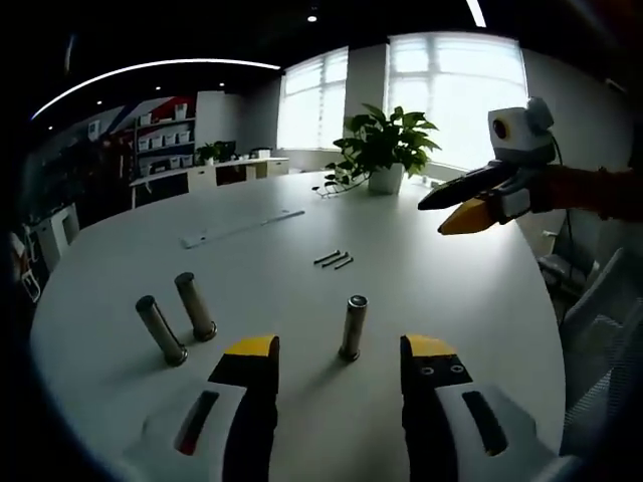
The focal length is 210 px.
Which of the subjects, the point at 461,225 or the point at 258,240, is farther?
the point at 258,240

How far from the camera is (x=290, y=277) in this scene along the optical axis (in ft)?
0.89

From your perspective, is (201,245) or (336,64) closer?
(201,245)

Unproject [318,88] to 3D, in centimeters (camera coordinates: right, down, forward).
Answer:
(-28.1, -279.4, 305.8)

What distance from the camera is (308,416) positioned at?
0.371ft

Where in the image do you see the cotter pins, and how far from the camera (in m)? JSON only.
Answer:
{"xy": [334, 259], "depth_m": 0.319}

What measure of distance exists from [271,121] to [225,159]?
5.186ft

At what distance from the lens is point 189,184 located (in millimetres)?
2227

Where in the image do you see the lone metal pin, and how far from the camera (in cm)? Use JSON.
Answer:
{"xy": [352, 323], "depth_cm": 14.4}

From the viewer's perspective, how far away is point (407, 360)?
3.39 inches

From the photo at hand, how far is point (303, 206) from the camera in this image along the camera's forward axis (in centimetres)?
57.9

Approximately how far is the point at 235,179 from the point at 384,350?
398.0cm

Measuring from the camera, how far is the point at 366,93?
94.01 inches

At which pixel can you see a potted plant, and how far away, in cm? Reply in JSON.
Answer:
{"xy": [382, 151], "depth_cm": 70.4}

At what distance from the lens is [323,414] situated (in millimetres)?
116

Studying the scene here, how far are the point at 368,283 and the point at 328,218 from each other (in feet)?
0.85

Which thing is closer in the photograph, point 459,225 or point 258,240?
point 459,225

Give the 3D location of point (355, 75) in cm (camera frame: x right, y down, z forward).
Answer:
(29.9, -247.0, 237.5)

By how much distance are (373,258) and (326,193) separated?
473 mm

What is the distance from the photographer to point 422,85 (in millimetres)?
1899
